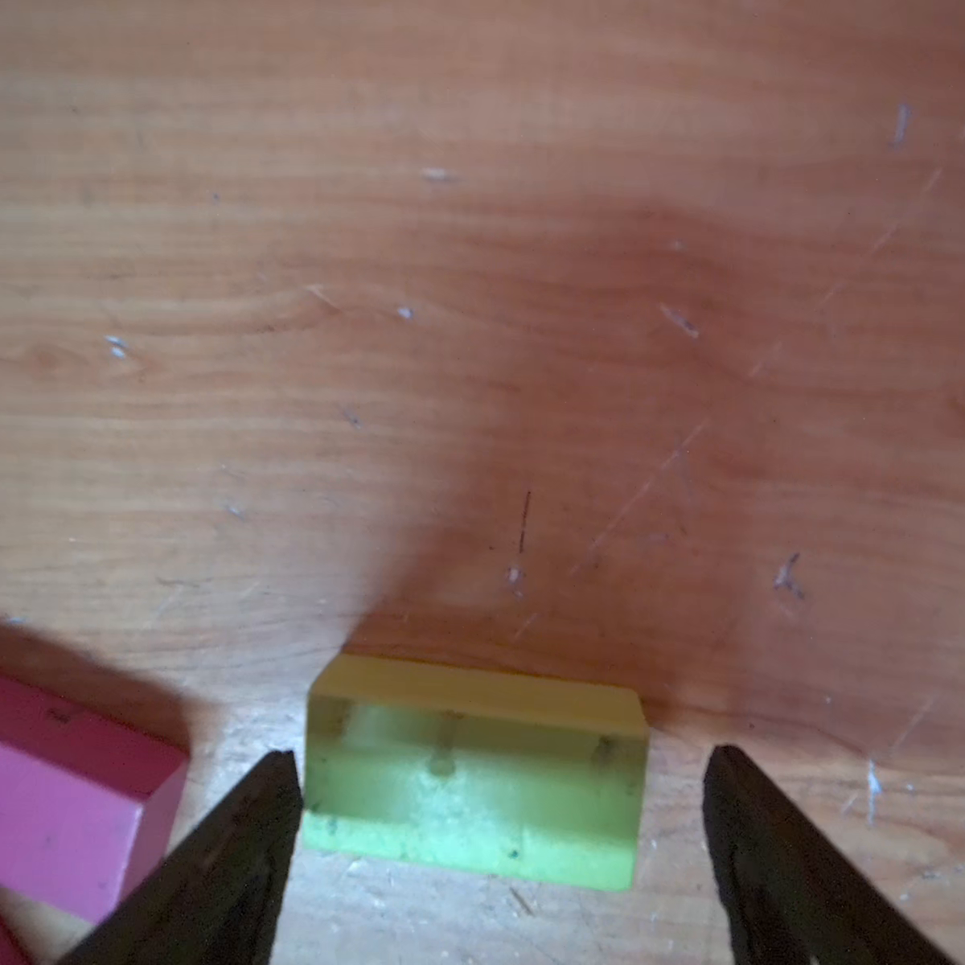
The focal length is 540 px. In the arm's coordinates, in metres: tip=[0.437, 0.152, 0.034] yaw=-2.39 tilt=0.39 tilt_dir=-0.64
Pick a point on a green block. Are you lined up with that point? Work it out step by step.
Green block: pixel (466, 775)
Going straight down, the gripper lands at: (510, 783)
Gap right in the image ≈ -0.007 m
Gap up in the image ≈ 0.004 m
Image right, in the arm's axes = (cos(yaw), sin(yaw)) = (cos(-2.39), sin(-2.39)) = (-0.731, -0.683)
Image up, in the arm's axes = (-sin(yaw), cos(yaw)) = (0.683, -0.731)
Move = gap right × image right + gap up × image up = -0.007 × (-0.731, -0.683) + 0.004 × (0.683, -0.731) = (0.008, 0.002) m
Goal = tip + move = (0.437, 0.152) + (0.008, 0.002) = (0.445, 0.154) m
Length of the move = √(0.008² + 0.002²) = 0.008 m
Lined up (within 0.02 m)? 0.008 < 0.02, so yes
